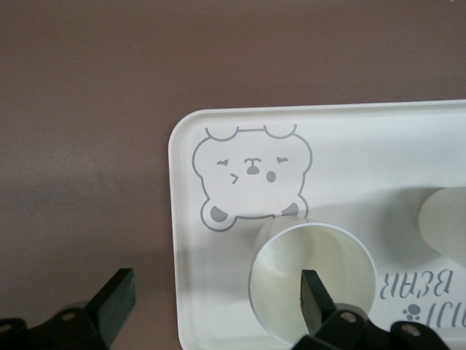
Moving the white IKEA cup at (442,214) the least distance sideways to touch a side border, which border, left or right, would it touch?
right
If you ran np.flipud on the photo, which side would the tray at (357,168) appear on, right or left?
right
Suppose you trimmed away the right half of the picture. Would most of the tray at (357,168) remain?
no
